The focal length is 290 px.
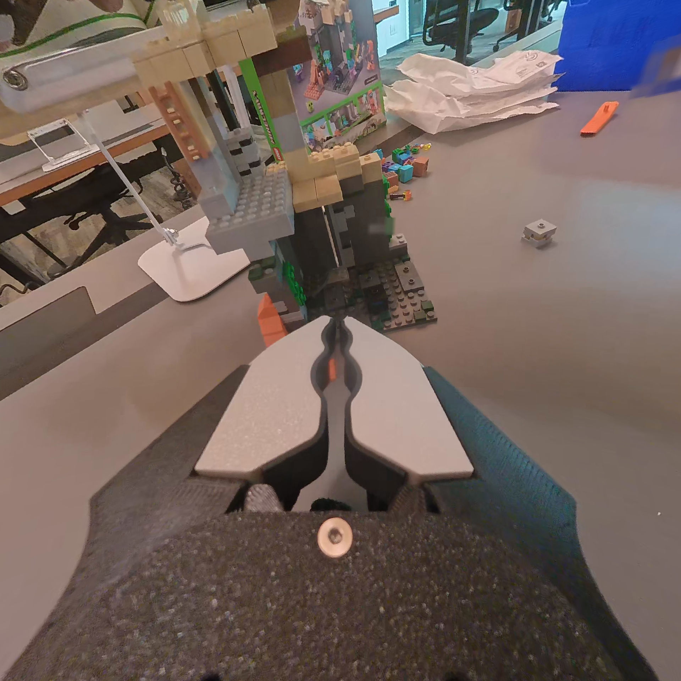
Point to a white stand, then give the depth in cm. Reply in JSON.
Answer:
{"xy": [191, 269], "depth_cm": 32.2}

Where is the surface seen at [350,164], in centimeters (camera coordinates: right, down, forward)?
(0.6, -11.2, 18.2)

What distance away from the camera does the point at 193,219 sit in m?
0.419

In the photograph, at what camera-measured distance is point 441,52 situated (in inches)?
144.11

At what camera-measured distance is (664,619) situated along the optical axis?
0.104 m

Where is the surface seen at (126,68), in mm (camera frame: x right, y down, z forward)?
(-162, -206, 216)

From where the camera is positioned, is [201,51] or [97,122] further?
[97,122]

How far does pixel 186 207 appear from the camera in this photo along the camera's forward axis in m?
2.243

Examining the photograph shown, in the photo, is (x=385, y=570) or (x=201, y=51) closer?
(x=385, y=570)

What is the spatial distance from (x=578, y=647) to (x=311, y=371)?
7.5 cm

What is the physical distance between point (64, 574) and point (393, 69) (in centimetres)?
548.4

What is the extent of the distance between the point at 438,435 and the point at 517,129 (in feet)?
1.599

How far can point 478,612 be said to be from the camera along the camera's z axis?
41mm

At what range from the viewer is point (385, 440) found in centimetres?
7.1

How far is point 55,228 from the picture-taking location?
8.780ft

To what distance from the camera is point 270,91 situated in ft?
0.542

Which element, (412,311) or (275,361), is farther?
(412,311)

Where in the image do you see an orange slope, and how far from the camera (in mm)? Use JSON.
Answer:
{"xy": [271, 324], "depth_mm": 211}

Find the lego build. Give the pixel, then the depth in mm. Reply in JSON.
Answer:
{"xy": [324, 221], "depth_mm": 225}

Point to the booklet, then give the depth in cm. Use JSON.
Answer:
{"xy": [73, 33], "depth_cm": 19.6}

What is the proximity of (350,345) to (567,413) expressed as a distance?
133 mm

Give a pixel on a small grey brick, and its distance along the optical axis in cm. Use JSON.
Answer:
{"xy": [538, 234], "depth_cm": 22.9}
